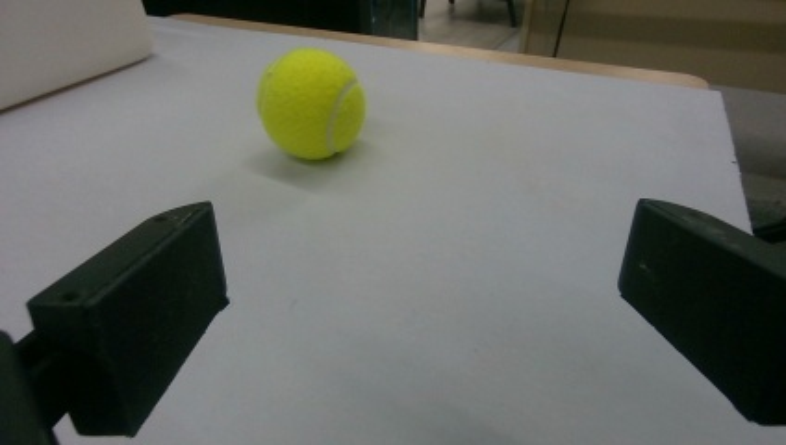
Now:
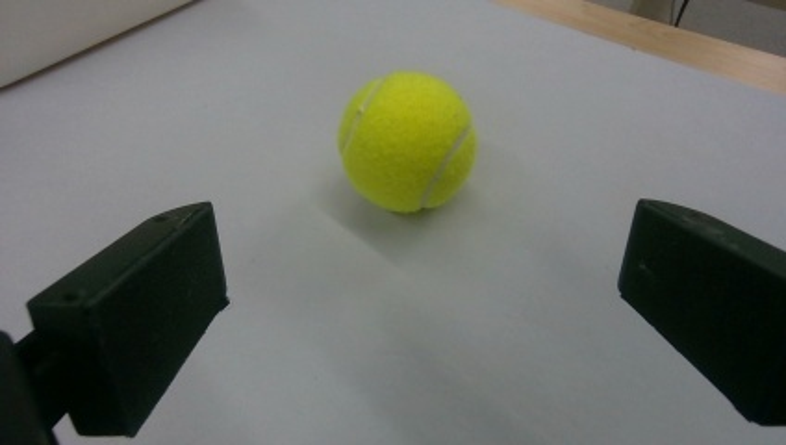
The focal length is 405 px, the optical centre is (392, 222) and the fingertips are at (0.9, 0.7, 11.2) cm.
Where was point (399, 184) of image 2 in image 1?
[306, 119]
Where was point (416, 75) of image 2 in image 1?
[310, 49]
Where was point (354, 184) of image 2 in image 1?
[272, 133]
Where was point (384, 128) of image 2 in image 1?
[289, 77]
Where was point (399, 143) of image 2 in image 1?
[301, 86]
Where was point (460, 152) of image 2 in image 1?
[351, 96]
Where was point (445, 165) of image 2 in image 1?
[339, 103]
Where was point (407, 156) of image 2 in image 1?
[308, 95]
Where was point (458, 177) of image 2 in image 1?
[352, 115]
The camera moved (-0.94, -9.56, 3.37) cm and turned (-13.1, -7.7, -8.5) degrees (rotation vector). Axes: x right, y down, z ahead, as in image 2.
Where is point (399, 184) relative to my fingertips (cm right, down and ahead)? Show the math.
In image 1: (306, 119)
Lens distortion: small
Corrected for the turn = (306, 119) rotated by (13.1, 7.7, 8.5) degrees = (381, 7)
Parallax in y = 7 - 184 = -177 px
Pixels from centre = 7 - 222 = -215 px
Depth = (focal length · move down - pixels from centre · move ahead) / parallax = (405 · (-9.56) - (-215) · 3.37) / (-177) = (-3871.8 - (-724.55)) / (-177) = -3147.25 / (-177) = 17.8 cm
Right of the camera = (x - centre x) · depth / focal length = (399 - 392) · 17.8 / 405 = 0.3 cm
Down from the camera = (y - centre y) · depth / focal length = (184 - 222) · 17.8 / 405 = -1.7 cm
Offset = (right, down, depth) - fingertips = (0.3, -1.7, 17.8) - (0.9, 0.7, 11.2) = (-0.6, -2.4, 6.6) cm
Would closing now pinch that exact spot? no
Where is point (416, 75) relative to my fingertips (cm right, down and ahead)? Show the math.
In image 1: (310, 49)
Lens distortion: small
Corrected for the turn = (310, 49) rotated by (13.1, 7.7, 8.5) degrees = (395, -79)
Parallax in y = -79 - 75 = -154 px
Pixels from centre = -79 - 222 = -301 px
Depth = (focal length · move down - pixels from centre · move ahead) / parallax = (405 · (-9.56) - (-301) · 3.37) / (-154) = (-3871.8 - (-1014.37)) / (-154) = -2857.43 / (-154) = 18.6 cm
Right of the camera = (x - centre x) · depth / focal length = (416 - 392) · 18.6 / 405 = 1.1 cm
Down from the camera = (y - centre y) · depth / focal length = (75 - 222) · 18.6 / 405 = -6.8 cm
Offset = (right, down, depth) - fingertips = (1.1, -6.8, 18.6) - (0.9, 0.7, 11.2) = (0.2, -7.5, 7.4) cm
Would closing now pinch that exact spot? no
